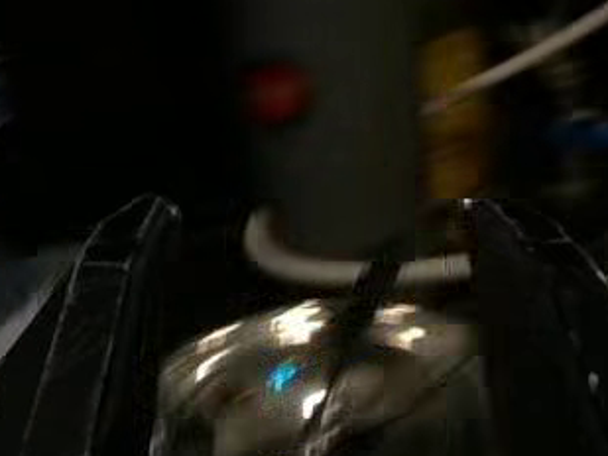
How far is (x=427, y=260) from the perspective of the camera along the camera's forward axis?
521 mm

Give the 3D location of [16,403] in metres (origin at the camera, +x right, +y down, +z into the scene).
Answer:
(-0.026, 0.016, 0.072)

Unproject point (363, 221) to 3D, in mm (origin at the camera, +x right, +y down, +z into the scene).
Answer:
(37, -6, 517)

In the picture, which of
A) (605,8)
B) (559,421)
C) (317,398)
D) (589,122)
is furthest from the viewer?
(589,122)

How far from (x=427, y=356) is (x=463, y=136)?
0.314m

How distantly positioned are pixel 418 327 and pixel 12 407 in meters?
0.299

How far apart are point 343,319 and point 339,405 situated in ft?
0.153

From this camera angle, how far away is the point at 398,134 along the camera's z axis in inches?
20.34

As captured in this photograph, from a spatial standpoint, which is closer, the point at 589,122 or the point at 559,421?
the point at 559,421

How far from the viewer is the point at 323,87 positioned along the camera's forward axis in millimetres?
487

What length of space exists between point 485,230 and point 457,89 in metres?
0.509

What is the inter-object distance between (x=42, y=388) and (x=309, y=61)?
0.426 meters

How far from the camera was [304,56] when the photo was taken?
481mm

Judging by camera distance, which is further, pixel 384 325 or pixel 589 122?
pixel 589 122

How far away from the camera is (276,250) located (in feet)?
1.776

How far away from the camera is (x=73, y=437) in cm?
6.9

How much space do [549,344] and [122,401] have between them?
4.2 centimetres

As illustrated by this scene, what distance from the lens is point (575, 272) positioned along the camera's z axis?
8.6 centimetres

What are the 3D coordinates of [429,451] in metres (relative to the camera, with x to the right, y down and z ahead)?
(0.047, 0.082, 0.313)

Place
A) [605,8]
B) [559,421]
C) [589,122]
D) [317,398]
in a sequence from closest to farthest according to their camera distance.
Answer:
[559,421]
[317,398]
[605,8]
[589,122]

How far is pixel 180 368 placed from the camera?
1.170 feet

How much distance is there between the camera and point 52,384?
0.074 metres
